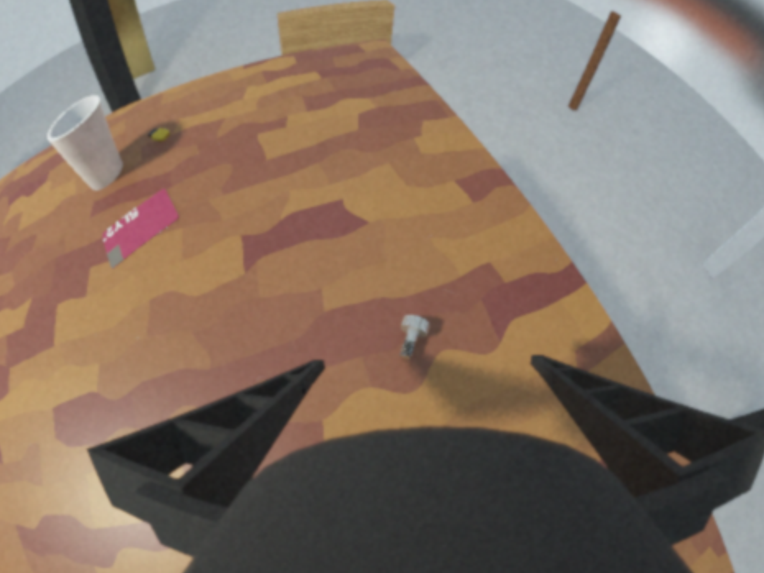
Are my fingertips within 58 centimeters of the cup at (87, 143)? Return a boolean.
True
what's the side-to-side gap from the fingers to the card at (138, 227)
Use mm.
277 millimeters left
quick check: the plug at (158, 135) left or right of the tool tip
Left
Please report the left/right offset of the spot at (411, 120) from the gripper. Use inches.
0.7 inches left
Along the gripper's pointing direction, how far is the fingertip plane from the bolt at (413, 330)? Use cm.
6.6 centimeters
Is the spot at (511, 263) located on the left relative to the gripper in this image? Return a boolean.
False
